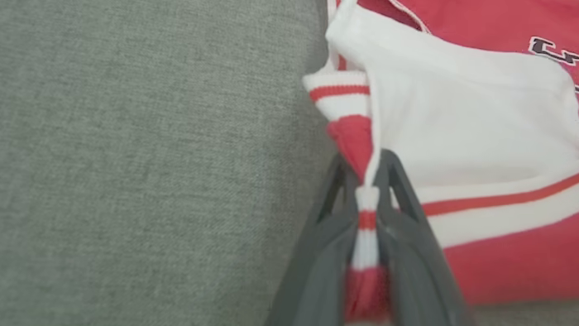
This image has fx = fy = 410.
### From the camera, how far is the garment near [564, 165] in m? Use a full sentence.
The garment near [564, 165] has a depth from the camera of 0.147 metres.

### Estimate how far from the lens the spot at [184, 108] is. Answer in m. Use a full sentence.
The camera is separated from the spot at [184, 108] by 0.151 metres.

### depth from camera for the spot at [50, 64]
Answer in m. Use a full sentence.
Looking through the camera, the spot at [50, 64] is about 0.150 metres away.

### What's the depth of the spot at [226, 47] in this frame in m? Use a full sentence.
The spot at [226, 47] appears at a camera distance of 0.172 metres.

### Could you estimate how far the spot at [433, 80] is from the camera in m? Use a full sentence.
The camera is separated from the spot at [433, 80] by 0.167 metres.

